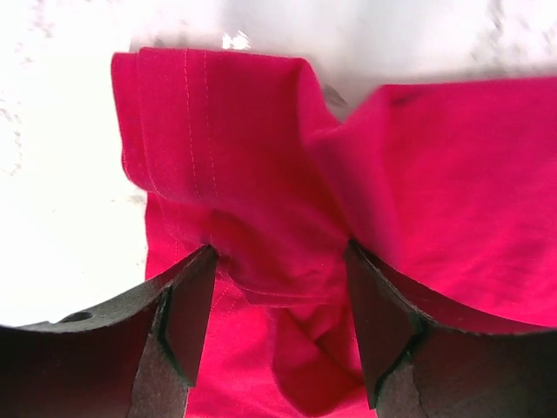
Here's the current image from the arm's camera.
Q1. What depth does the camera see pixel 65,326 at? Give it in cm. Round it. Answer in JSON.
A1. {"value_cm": 6}

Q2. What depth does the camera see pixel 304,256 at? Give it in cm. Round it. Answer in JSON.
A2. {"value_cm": 14}

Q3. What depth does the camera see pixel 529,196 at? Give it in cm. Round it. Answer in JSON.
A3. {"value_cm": 13}

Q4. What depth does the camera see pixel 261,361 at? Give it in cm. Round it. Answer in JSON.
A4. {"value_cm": 17}

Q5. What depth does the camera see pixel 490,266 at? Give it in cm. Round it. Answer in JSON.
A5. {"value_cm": 14}

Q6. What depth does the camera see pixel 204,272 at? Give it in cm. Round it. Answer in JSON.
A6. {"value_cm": 13}

